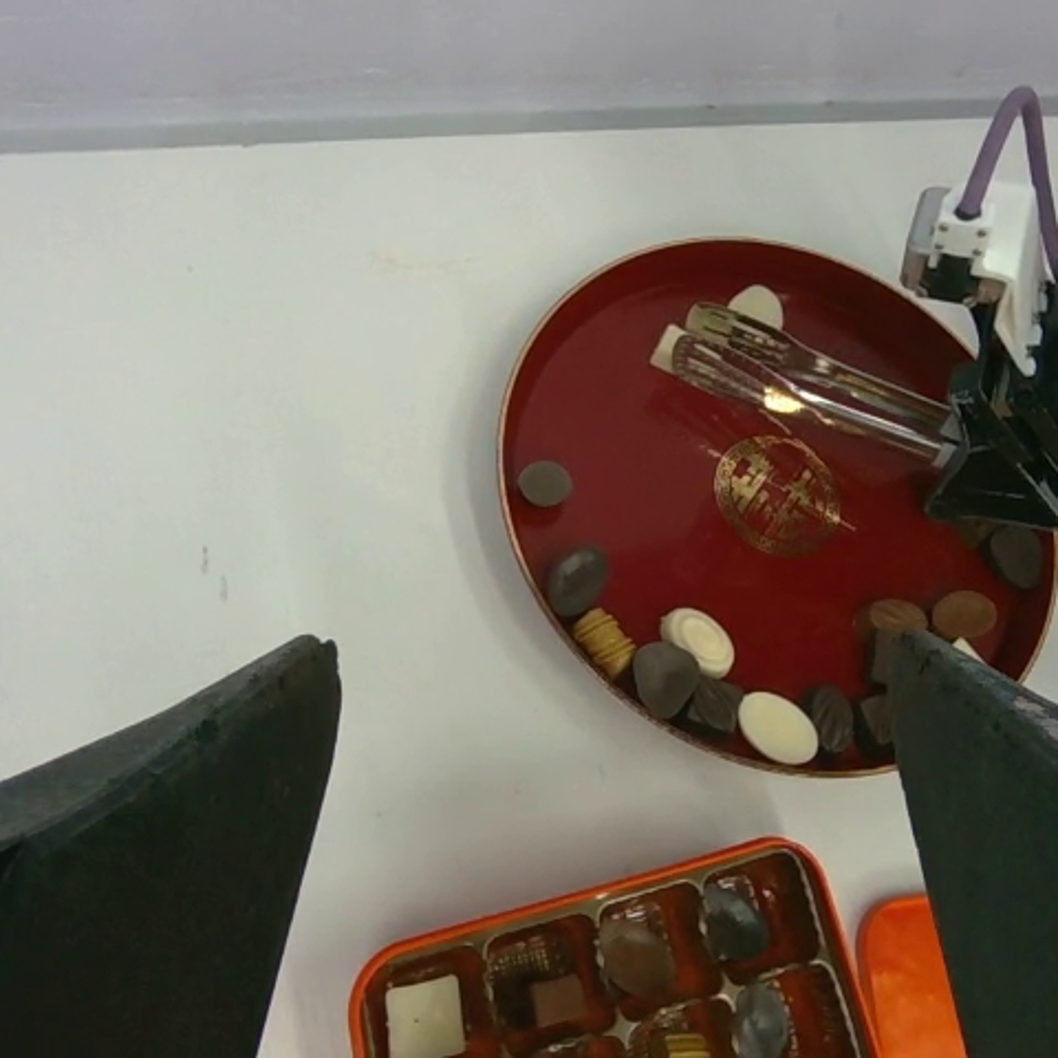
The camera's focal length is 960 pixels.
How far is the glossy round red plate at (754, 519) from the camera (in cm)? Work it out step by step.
Physical size: about 30.0 cm
Opposite edges: (522, 361), (1051, 586)
Apparent size = sqrt((1051 - 522)^2 + (586 - 361)^2) = 575 px
Depth = focal length * physical size / apparent size = 960 * 30.0 / 575 = 50.1 cm
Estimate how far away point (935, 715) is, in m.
0.126
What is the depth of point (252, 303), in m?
0.477
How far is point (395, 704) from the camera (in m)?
0.414
